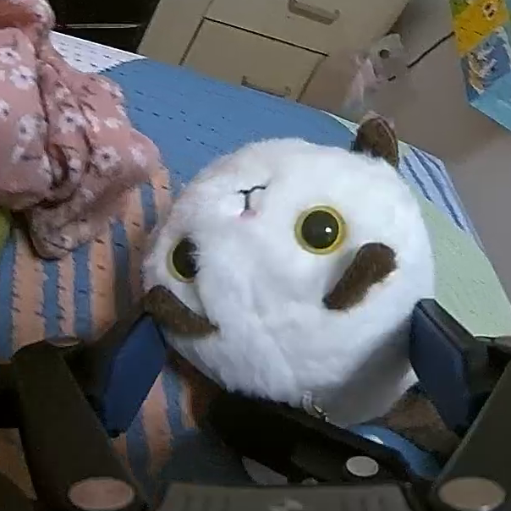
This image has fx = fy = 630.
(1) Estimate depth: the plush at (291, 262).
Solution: 132 mm.
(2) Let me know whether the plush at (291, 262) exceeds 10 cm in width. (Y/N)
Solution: N.
